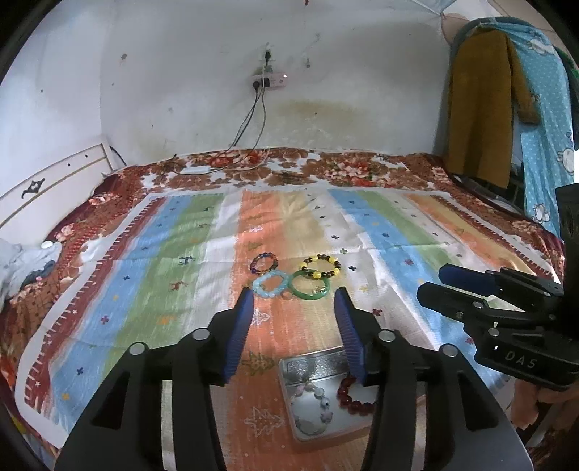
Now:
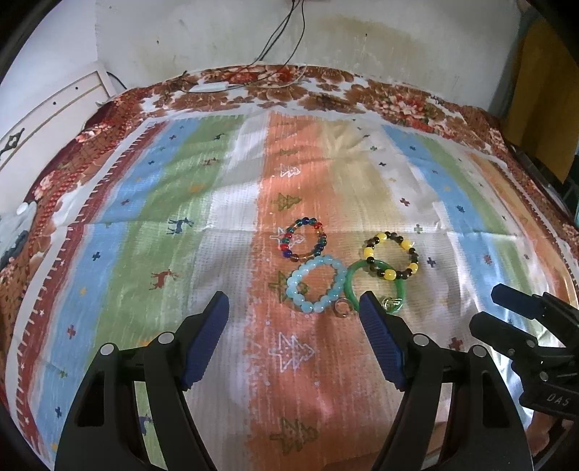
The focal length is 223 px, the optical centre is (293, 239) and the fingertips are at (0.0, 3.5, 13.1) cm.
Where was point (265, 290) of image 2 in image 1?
[240, 288]
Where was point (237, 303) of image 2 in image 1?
[223, 294]
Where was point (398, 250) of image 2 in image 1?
[327, 264]
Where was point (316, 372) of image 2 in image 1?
[271, 327]
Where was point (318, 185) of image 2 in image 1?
[274, 235]
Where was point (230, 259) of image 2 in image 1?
[219, 275]
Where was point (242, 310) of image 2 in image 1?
[226, 297]
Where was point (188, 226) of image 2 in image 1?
[192, 260]
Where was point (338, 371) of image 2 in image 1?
[284, 325]
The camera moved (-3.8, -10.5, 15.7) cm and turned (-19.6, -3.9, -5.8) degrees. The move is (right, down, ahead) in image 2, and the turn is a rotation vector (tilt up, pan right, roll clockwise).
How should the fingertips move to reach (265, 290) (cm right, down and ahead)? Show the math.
Match in image 1: (240, 288)
Lens distortion: small
With the camera's turn undone = (240, 288) rotated by (19.6, 3.9, 5.8) degrees = (256, 206)
Parallax in y = 206 - 290 = -84 px
Pixels from centre = 206 - 239 = -33 px
Depth = (focal length × move down - pixels from centre × move ahead) / parallax = (223 × (-10.5) - (-33) × 15.7) / (-84) = (-2341.5 - (-518.1)) / (-84) = -1823.4 / (-84) = 21.7 cm
Right of the camera ≈ -2.8 cm
Down from the camera ≈ 5.1 cm
From the fingertips = (right, down, depth) - fingertips = (-2.8, 5.1, 21.7) - (0.0, 3.5, 13.1) = (-2.8, 1.6, 8.6) cm
Between the fingers? no
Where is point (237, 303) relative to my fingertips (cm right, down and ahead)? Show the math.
Match in image 1: (223, 294)
Lens distortion: small
With the camera's turn undone = (223, 294) rotated by (19.6, 3.9, 5.8) degrees = (239, 210)
Parallax in y = 210 - 303 = -93 px
Pixels from centre = 210 - 239 = -29 px
Depth = (focal length × move down - pixels from centre × move ahead) / parallax = (223 × (-10.5) - (-29) × 15.7) / (-93) = (-2341.5 - (-455.3)) / (-93) = -1886.2 / (-93) = 20.3 cm
Right of the camera ≈ -5.3 cm
Down from the camera ≈ 6.1 cm
From the fingertips = (right, down, depth) - fingertips = (-5.3, 6.1, 20.3) - (0.0, 3.5, 13.1) = (-5.3, 2.6, 7.2) cm
Between the fingers? no
